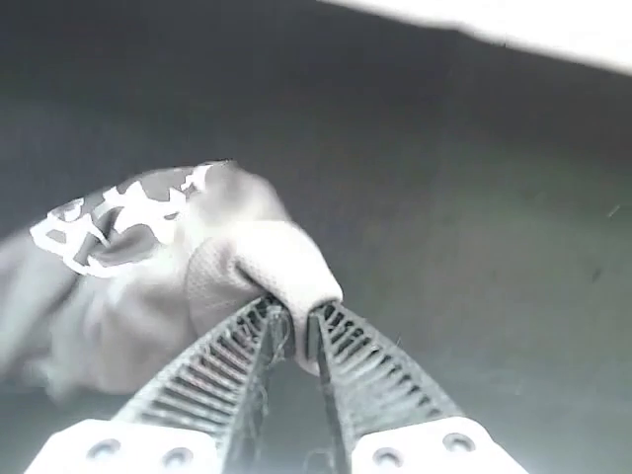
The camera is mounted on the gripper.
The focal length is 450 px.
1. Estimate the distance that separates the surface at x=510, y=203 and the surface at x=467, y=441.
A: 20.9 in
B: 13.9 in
B
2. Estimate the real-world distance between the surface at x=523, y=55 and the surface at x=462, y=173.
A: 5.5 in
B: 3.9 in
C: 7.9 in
A
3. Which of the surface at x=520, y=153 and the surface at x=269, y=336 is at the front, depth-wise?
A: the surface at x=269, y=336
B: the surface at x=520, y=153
A
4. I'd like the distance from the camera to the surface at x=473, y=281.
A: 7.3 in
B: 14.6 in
B
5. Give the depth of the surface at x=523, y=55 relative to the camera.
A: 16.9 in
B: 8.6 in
A
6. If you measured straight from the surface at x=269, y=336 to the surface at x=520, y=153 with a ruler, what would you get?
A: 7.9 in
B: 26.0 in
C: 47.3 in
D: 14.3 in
D
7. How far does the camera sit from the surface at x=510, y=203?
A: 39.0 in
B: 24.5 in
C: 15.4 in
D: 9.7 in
C
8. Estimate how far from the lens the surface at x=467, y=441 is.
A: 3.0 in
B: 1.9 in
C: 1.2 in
A
